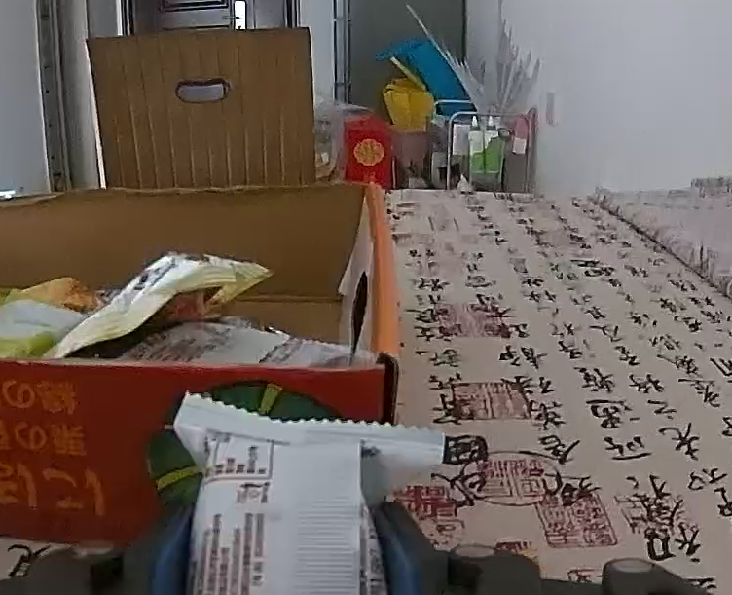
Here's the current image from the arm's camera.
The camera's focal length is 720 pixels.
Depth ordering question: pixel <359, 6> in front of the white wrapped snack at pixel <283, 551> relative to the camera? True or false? False
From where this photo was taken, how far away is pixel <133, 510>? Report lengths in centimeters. That's 20.6 cm.
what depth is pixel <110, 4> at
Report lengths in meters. 4.192 m.
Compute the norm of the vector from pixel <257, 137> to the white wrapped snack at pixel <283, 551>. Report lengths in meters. Estimated: 1.173 m.
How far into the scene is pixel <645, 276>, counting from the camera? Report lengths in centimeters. I'd estimate 48.9 cm.
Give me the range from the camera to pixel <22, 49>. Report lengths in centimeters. Estimated at 295.7 cm.
